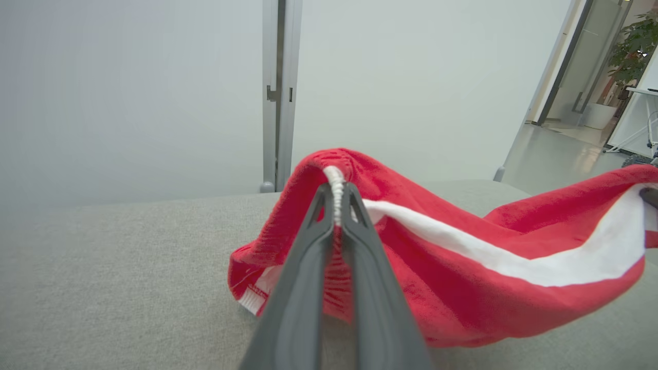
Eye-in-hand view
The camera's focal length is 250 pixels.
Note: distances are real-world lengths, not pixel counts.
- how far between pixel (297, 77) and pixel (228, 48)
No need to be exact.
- 0.17 m
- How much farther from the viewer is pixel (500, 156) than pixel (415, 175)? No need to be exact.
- 0.14 m
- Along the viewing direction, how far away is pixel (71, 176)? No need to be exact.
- 0.53 m
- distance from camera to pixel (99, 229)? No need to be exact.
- 0.30 m
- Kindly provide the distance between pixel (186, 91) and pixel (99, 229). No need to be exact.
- 0.36 m
